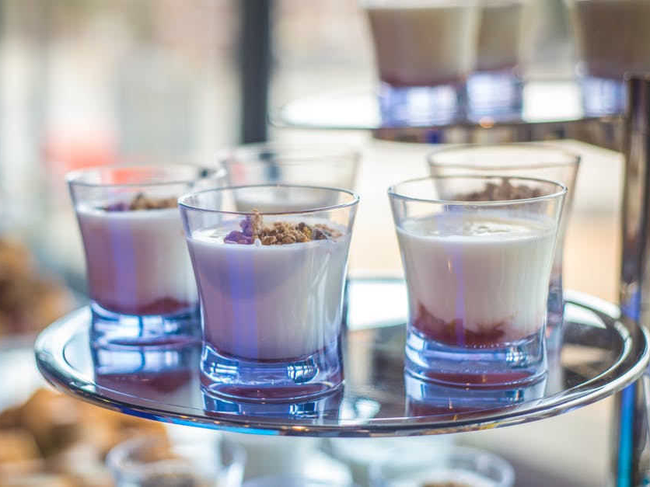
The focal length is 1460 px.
please estimate depth for the layered dessert at (x=477, y=276)
Answer: 54.6 cm.
Is the separation between the round glass serving tray at (x=366, y=385) and the camera under 30 cm? Return a boolean.
Answer: False
Please verify whether the lens is less than 90 cm from the dessert glass at (x=270, y=288). Return a boolean.
Answer: True
What distance separates the glass rim at (x=477, y=176) from the camera?
Answer: 57.2 cm.
depth of the point at (x=492, y=384)
Answer: 54.2 cm.
What's the depth of the point at (x=494, y=248) in this frame?
Answer: 54.0 cm.
I want to know how far the point at (x=642, y=182) is from the camera.
Answer: 59.5 cm.
How far apart, point to point, are the point at (x=414, y=362) and the point at (x=642, y=182)?
Answer: 12.3 cm.
